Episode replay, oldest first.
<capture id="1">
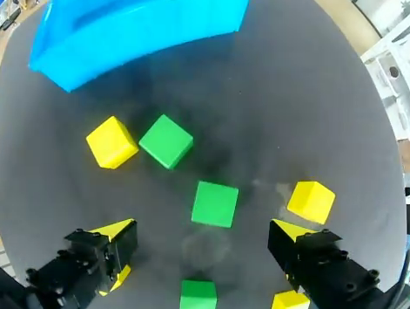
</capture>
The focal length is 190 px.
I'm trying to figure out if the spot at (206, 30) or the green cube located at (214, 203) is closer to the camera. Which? green cube located at (214, 203)
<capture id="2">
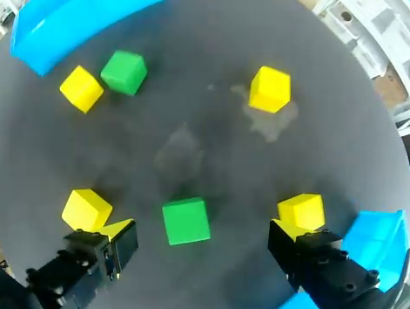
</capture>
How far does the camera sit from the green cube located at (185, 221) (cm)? 12.0
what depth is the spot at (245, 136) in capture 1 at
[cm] 16.2
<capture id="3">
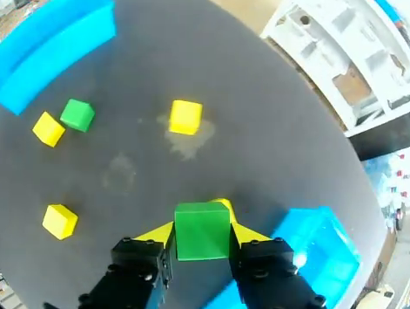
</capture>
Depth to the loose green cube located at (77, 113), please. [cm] 18.1
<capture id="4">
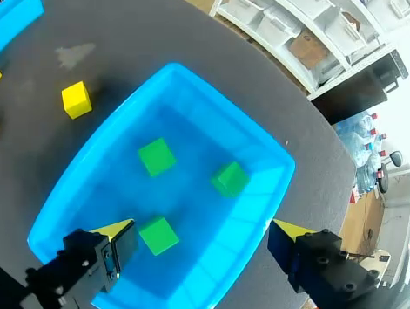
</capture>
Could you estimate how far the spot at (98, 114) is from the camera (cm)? 20.0
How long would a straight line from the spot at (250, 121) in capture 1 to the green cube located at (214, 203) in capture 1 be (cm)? 8.4
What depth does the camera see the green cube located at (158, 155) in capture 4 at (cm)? 17.5
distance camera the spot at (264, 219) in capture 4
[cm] 15.4
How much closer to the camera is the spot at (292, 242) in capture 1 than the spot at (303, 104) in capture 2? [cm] 10.0
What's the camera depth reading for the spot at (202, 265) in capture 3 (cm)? 19.7
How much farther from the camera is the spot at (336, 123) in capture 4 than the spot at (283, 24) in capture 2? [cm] 117.4
